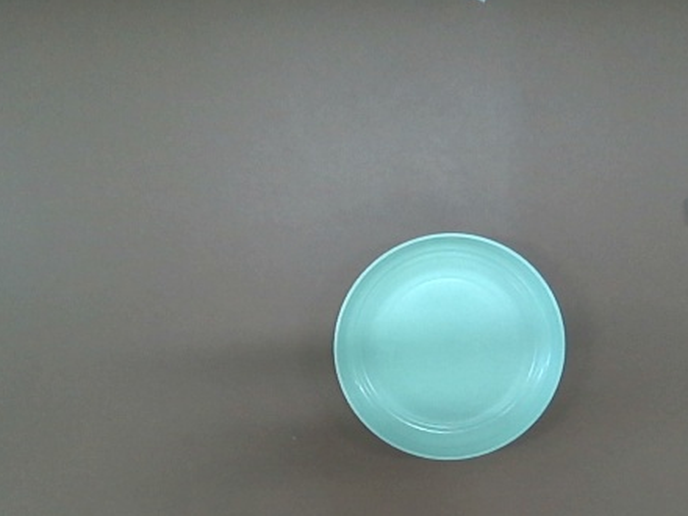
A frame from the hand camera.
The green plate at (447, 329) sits 54 cm from the camera.
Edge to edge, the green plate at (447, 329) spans 20 cm.
